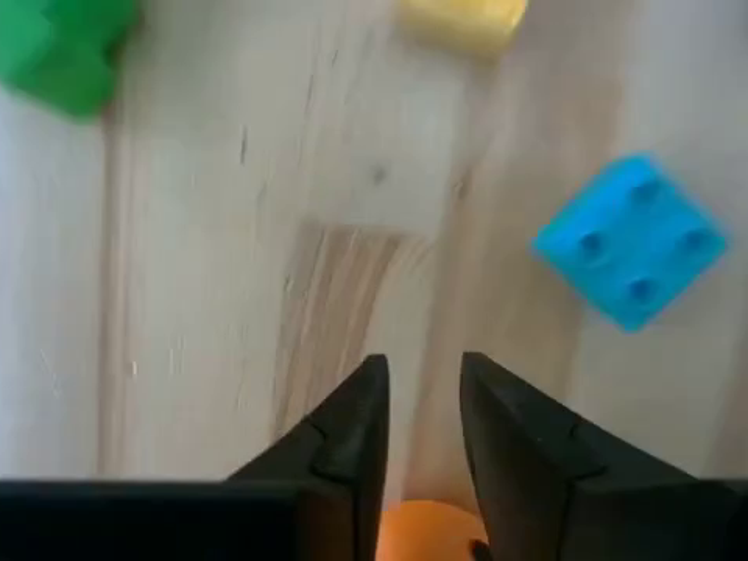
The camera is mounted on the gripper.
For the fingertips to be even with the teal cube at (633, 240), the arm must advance 2cm.
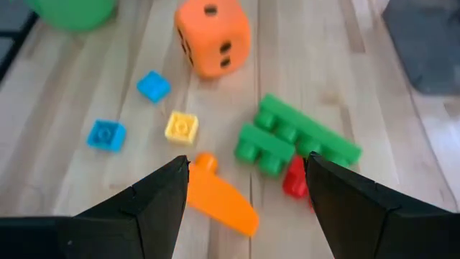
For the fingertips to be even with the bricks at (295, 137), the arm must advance 15cm.
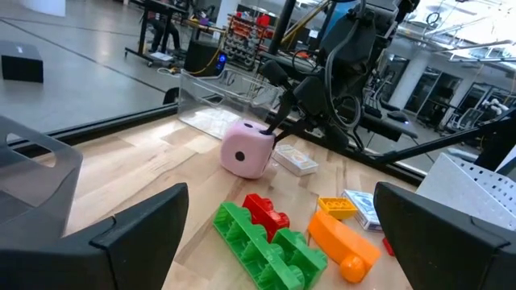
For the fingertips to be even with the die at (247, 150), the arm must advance 30cm.
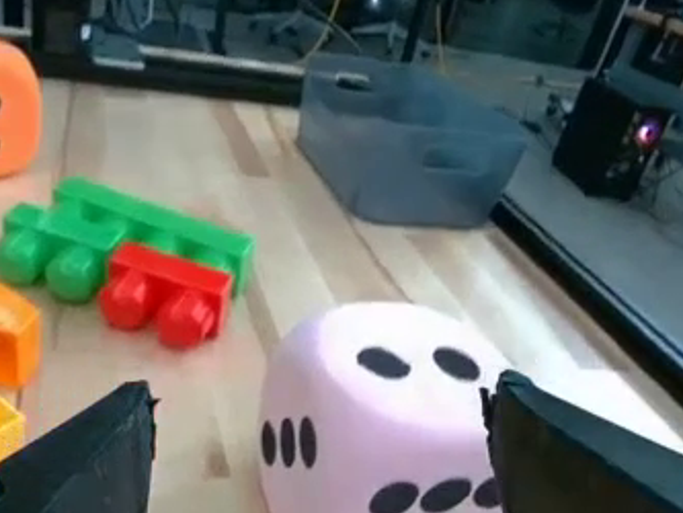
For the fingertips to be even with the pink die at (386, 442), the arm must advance 8cm.
